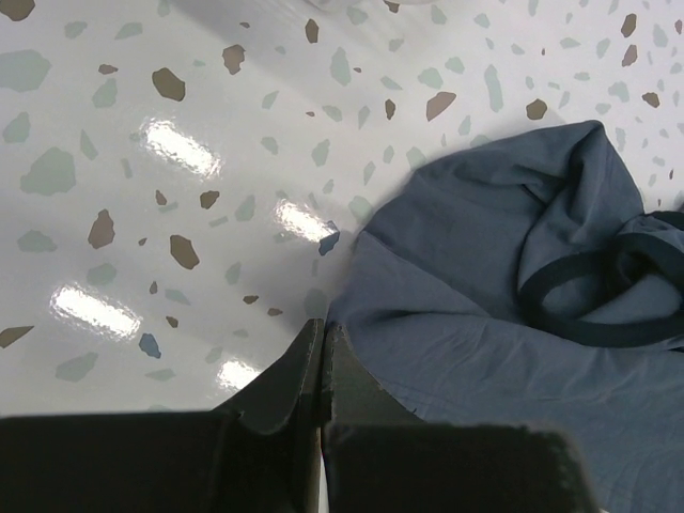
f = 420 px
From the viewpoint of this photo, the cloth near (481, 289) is 11.5 inches away.
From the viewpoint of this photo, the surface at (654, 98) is 13.2 inches away.
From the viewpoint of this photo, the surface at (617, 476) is 13.4 inches away.
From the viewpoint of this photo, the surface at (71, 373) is 8.7 inches away.
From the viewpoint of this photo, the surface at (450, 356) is 11.1 inches away.
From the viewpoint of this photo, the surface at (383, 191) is 10.6 inches away.
